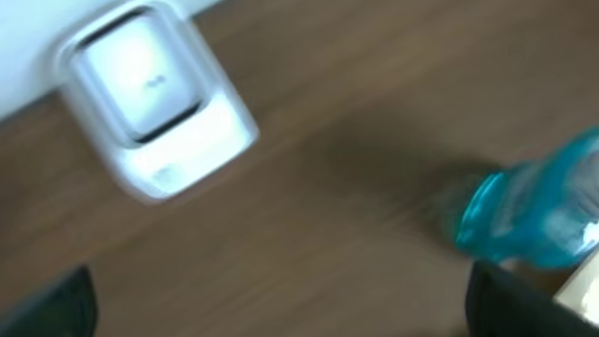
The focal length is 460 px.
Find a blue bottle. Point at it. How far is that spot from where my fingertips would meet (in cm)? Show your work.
Where the fingertips would meet: at (279, 287), depth ≈ 9.5 cm
Blue bottle: at (548, 206), depth ≈ 21.7 cm
Ahead = object depth − fingertip depth = 21.7 − 9.5 = 12.2 cm
Right of the fingertips ≈ 12.7 cm
Down from the fingertips ≈ 0.5 cm
Straight-line distance = √(ahead² + right² + down²) = √(12.2² + 12.7² + 0.5²) = 17.6 cm
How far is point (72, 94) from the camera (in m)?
0.332
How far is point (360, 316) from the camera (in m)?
0.335
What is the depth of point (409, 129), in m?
0.371
